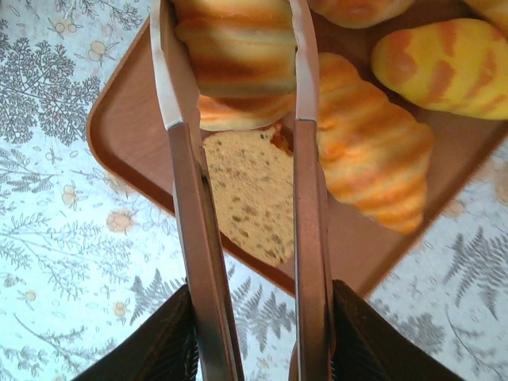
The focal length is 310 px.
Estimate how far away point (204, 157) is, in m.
0.10
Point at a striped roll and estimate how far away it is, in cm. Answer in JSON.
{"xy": [234, 71], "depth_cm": 12.1}
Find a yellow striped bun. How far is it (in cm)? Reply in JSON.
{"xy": [444, 67], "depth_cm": 20.2}
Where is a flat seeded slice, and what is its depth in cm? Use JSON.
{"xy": [252, 202], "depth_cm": 23.2}
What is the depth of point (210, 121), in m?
0.14
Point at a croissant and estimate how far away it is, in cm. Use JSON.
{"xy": [369, 152], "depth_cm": 20.3}
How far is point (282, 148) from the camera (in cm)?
22.4
